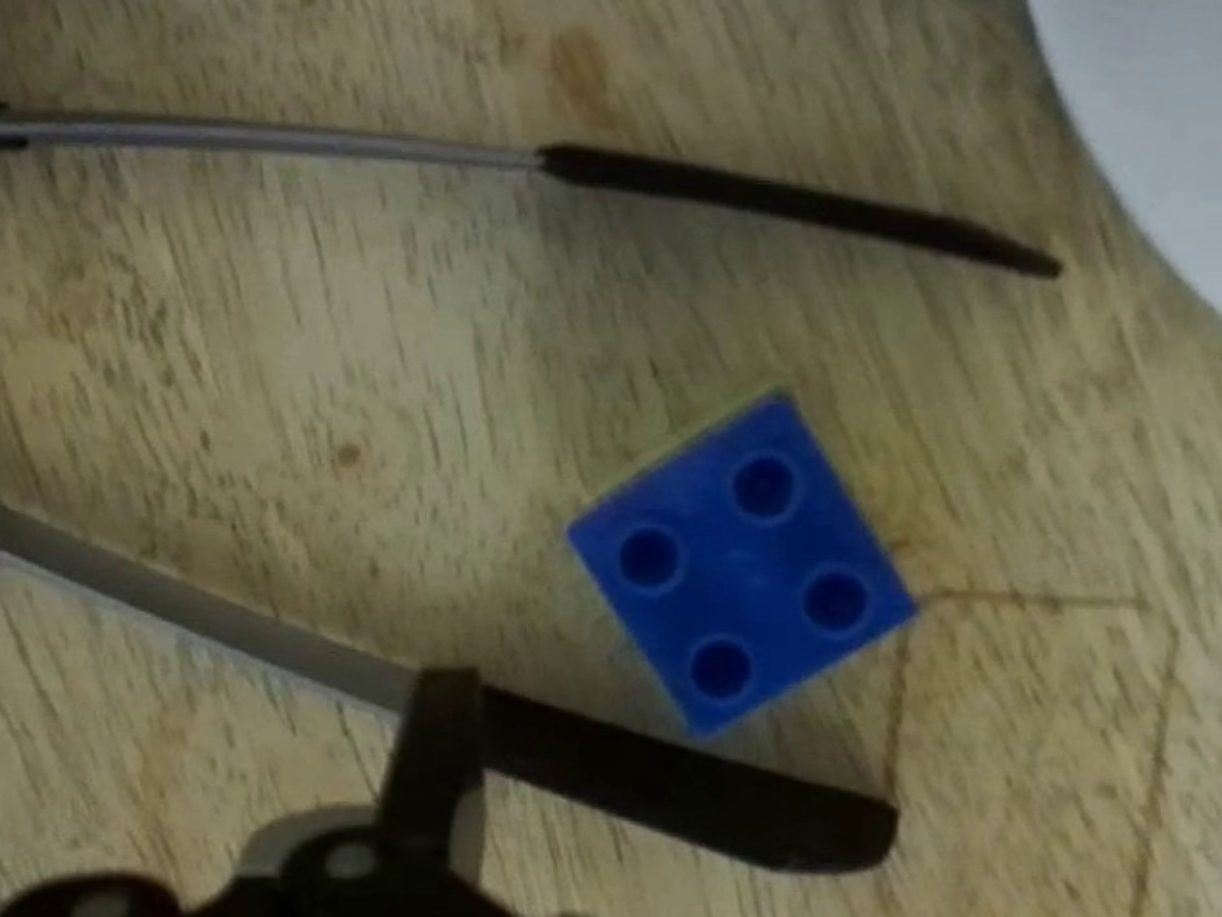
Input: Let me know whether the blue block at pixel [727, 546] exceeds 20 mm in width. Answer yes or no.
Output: Yes
